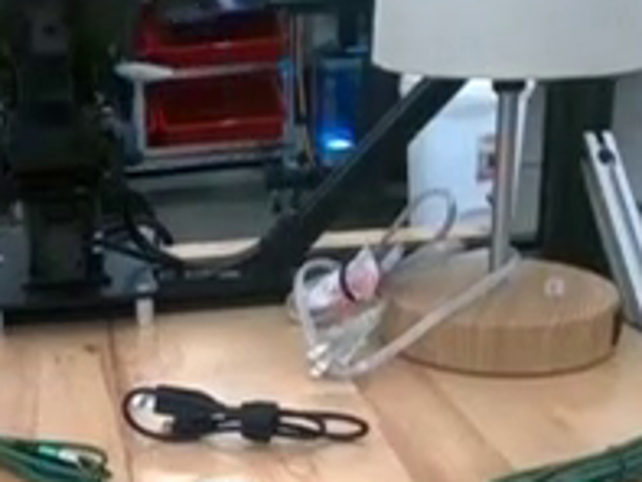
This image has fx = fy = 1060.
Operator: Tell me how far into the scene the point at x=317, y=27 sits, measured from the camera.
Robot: 420.6 centimeters, roughly.
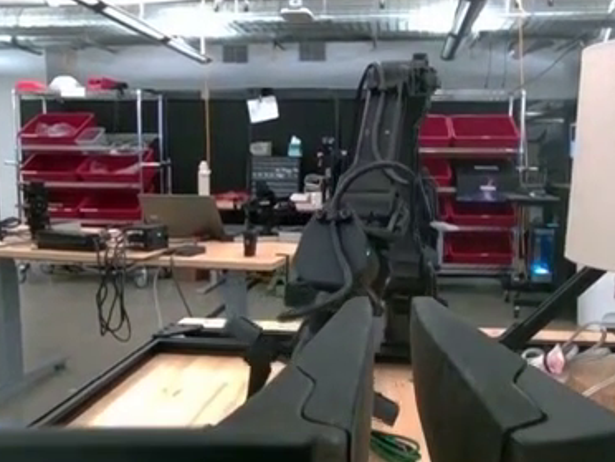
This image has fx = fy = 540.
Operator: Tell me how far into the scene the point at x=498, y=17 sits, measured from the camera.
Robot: 451.2 centimeters, roughly.
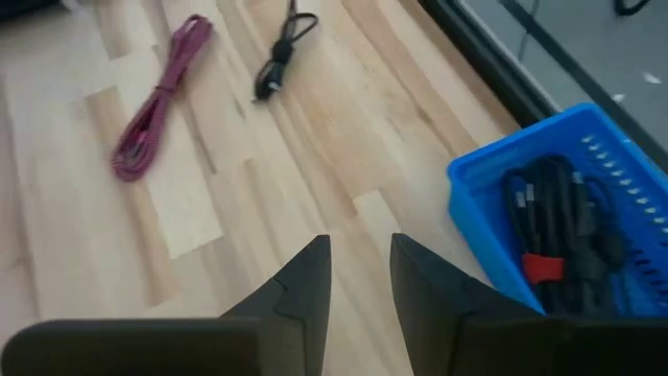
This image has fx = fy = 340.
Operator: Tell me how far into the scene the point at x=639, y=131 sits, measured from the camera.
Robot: 118.4 centimeters, roughly.
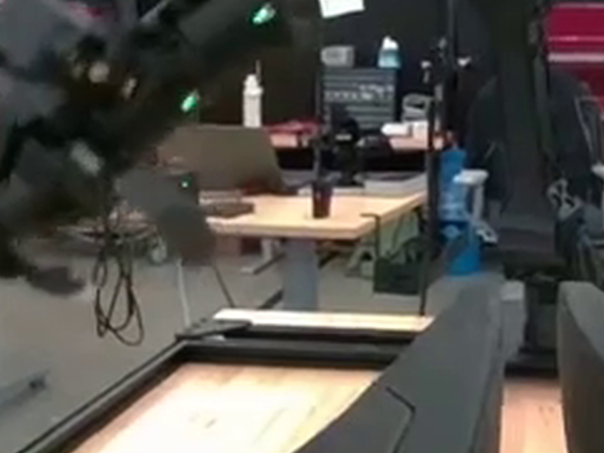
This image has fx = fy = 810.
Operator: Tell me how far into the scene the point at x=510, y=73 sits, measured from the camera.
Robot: 66.6 centimeters, roughly.
